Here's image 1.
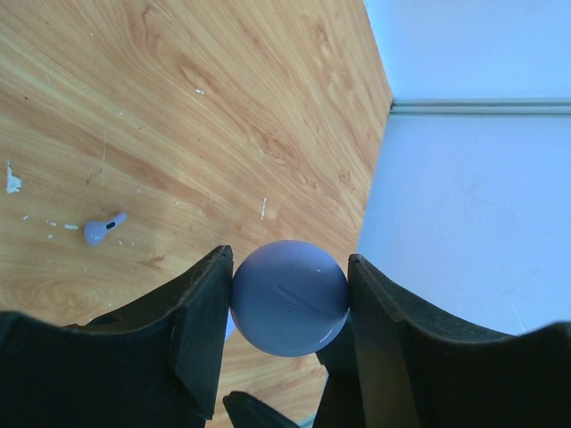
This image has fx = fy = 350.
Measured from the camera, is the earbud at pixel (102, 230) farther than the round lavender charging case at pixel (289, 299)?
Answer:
Yep.
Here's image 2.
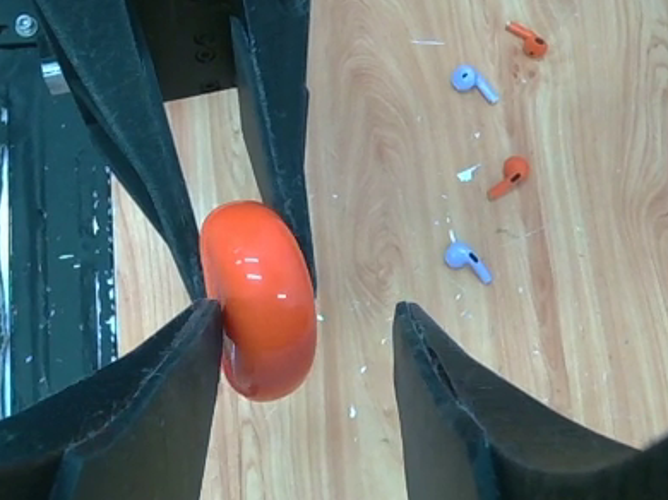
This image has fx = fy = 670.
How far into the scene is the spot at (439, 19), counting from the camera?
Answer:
Approximately 446 mm.
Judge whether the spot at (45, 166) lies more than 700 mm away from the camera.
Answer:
Nope.
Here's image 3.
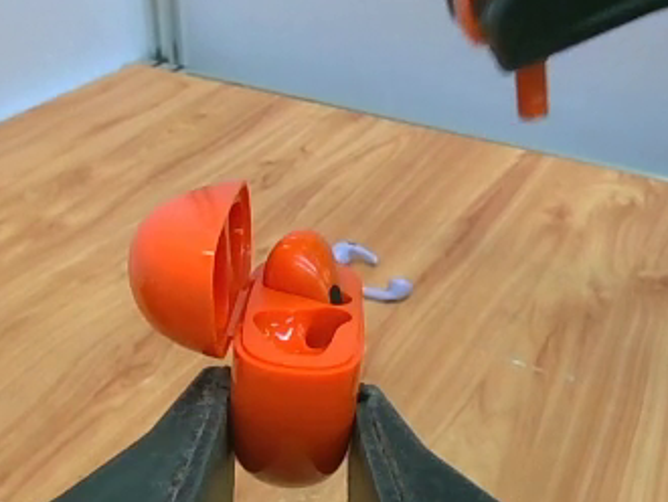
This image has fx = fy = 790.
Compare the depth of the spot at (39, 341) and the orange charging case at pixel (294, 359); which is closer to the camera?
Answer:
The orange charging case at pixel (294, 359).
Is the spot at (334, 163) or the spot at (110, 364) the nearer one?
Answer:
The spot at (110, 364).
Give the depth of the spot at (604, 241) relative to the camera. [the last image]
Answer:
Approximately 583 mm.
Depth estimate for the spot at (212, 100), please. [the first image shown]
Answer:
Approximately 315 mm.
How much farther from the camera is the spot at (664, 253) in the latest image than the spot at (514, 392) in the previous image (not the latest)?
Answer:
475 mm.
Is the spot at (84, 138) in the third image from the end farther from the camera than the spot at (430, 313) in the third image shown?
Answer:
Nope.
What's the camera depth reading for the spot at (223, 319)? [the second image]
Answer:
Approximately 153 mm.
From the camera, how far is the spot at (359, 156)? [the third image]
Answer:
Approximately 694 mm.
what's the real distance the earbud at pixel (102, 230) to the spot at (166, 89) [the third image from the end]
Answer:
Approximately 119 mm.
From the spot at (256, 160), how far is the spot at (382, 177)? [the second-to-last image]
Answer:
Approximately 246 mm.
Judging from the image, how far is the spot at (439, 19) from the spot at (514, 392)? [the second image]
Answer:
Approximately 395 mm.
